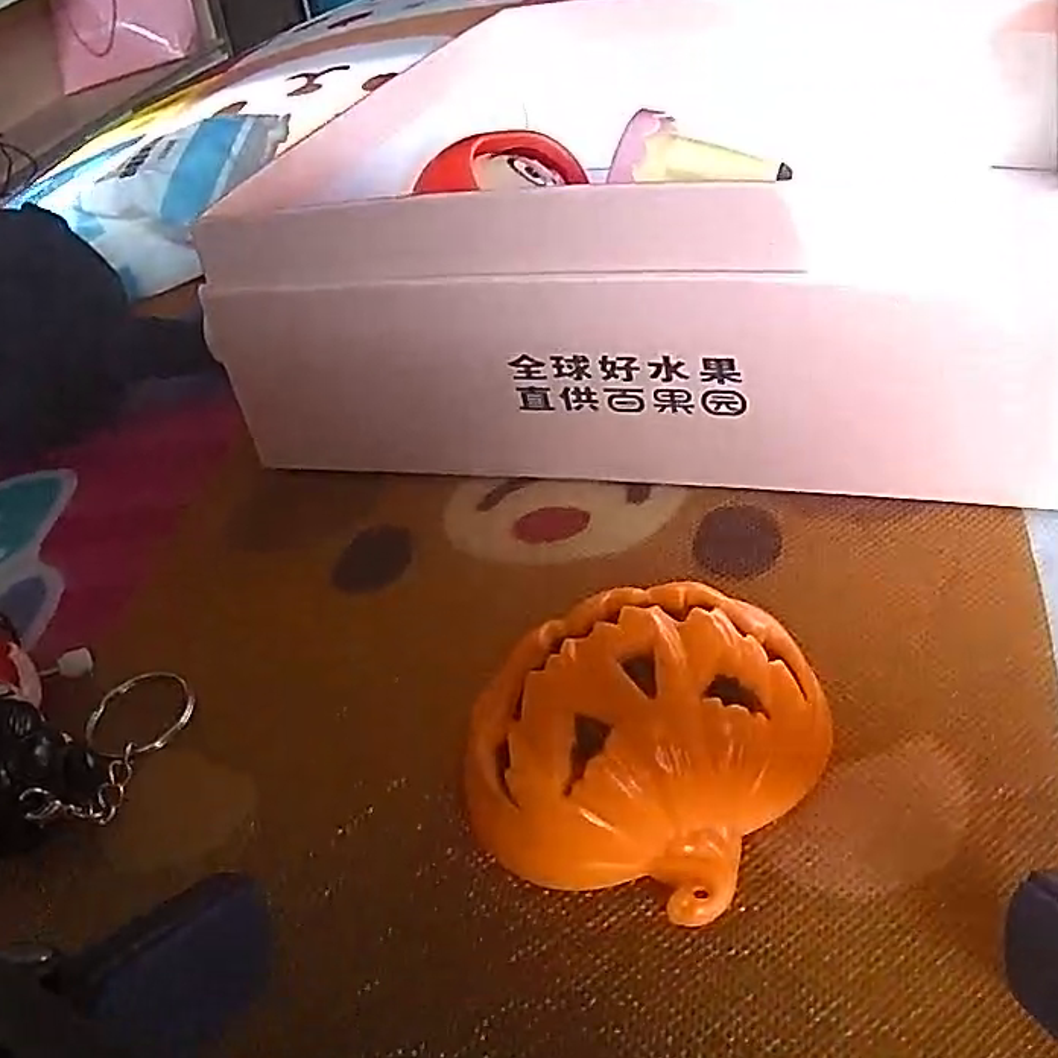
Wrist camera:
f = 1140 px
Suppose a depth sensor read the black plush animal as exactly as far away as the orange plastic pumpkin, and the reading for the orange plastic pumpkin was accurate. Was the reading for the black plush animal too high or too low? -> Too low
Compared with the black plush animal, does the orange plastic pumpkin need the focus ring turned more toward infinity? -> No
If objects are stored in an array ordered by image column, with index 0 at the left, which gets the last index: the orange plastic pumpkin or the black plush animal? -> The orange plastic pumpkin
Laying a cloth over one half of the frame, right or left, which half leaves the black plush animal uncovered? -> Right
